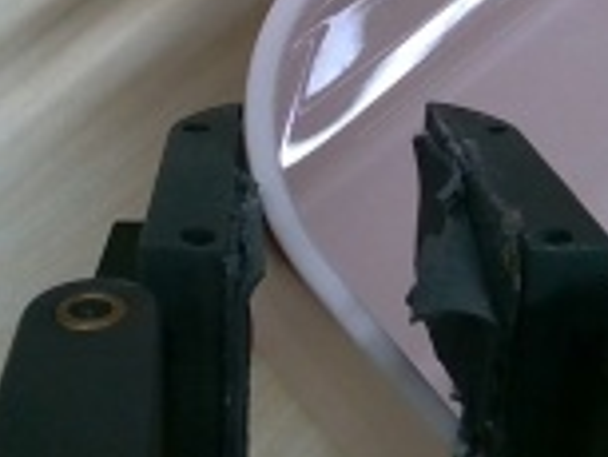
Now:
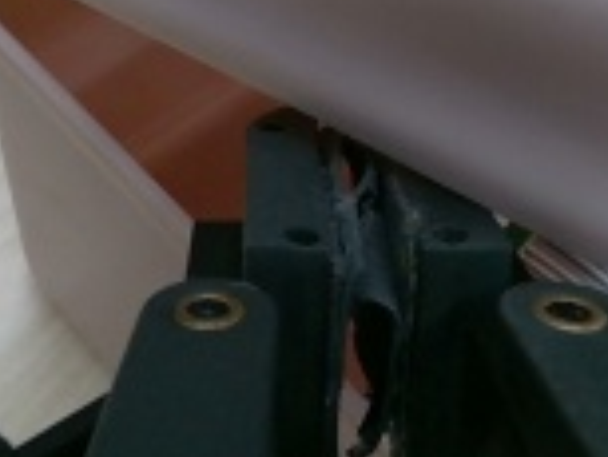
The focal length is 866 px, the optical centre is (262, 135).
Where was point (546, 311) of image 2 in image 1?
on the gripper
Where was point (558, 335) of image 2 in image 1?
on the gripper
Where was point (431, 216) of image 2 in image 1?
on the gripper
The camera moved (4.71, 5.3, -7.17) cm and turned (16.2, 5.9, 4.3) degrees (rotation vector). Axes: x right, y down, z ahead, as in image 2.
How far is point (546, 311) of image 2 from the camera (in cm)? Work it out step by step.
Match in image 1: it moves with the camera, so can't triangulate
Estimated depth ≈ 7.5 cm
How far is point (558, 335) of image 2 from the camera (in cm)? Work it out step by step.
Match in image 1: it moves with the camera, so can't triangulate
Estimated depth ≈ 7.1 cm
